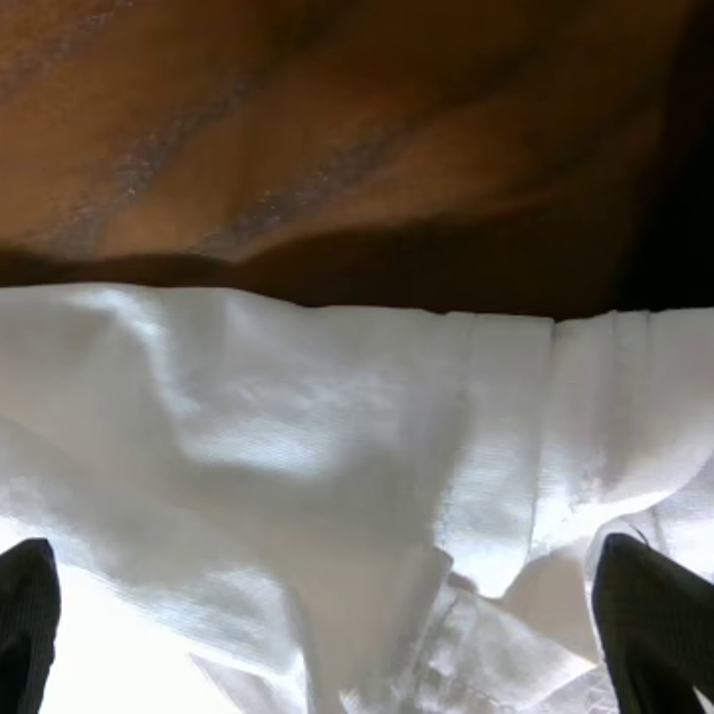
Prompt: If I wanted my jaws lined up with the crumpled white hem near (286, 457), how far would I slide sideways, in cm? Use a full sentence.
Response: Laterally, the crumpled white hem near (286, 457) lies away from the gripper tips by 0.7 cm left.

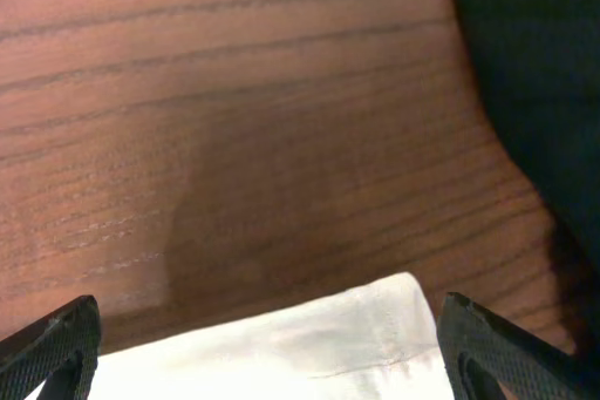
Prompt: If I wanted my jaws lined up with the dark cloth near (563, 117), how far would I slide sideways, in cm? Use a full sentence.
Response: Laterally, the dark cloth near (563, 117) lies away from the gripper tips by 8.9 cm right.

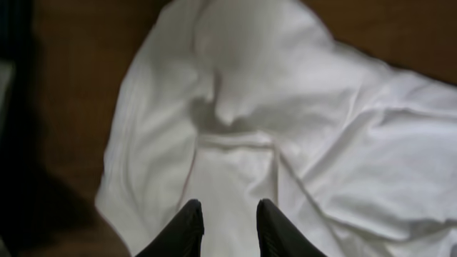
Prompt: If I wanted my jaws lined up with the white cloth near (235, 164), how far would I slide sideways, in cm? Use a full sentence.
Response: Laterally, the white cloth near (235, 164) lies away from the gripper tips by 0.6 cm right.

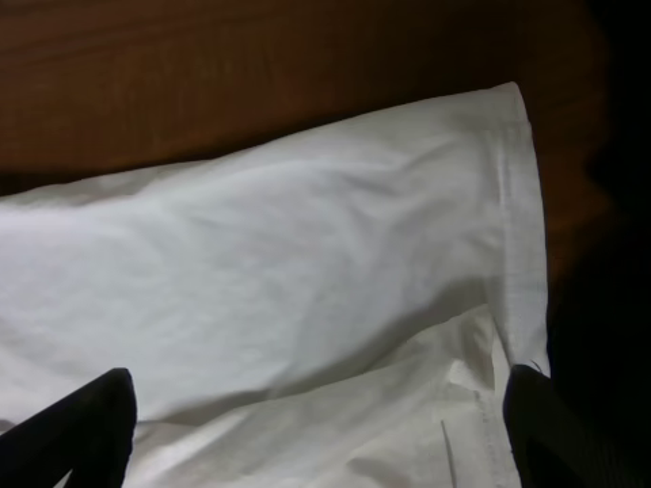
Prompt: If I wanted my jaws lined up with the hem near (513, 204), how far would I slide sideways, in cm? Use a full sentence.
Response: Laterally, the hem near (513, 204) lies away from the gripper tips by 9.9 cm right.

